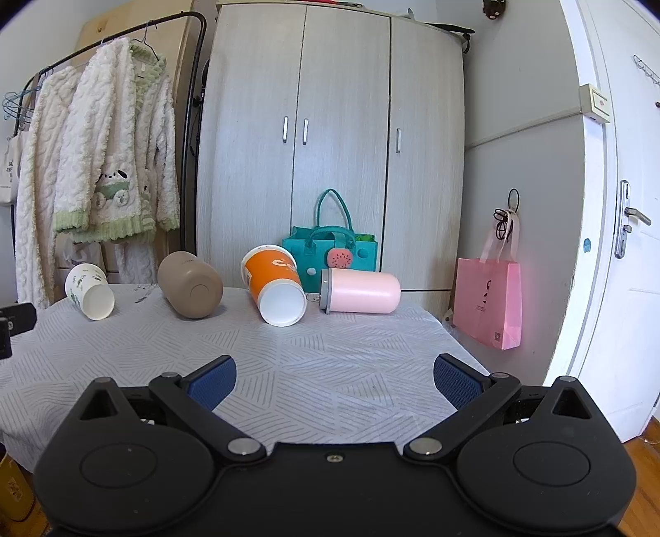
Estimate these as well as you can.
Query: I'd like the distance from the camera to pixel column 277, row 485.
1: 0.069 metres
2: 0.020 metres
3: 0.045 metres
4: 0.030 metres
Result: 3: 0.045 metres
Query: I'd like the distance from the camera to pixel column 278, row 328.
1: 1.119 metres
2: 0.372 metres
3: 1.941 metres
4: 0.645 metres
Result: 2: 0.372 metres
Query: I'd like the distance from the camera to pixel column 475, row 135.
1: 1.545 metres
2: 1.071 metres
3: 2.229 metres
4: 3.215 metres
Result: 2: 1.071 metres
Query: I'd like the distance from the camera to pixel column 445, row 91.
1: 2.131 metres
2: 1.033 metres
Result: 2: 1.033 metres
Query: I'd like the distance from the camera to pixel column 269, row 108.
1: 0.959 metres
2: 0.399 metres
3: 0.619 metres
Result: 1: 0.959 metres
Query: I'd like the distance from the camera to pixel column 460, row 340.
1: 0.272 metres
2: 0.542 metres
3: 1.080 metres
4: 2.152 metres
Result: 3: 1.080 metres
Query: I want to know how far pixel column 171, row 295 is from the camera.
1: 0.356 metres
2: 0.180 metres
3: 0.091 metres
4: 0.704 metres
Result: 1: 0.356 metres
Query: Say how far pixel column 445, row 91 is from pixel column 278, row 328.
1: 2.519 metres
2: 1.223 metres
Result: 2: 1.223 metres
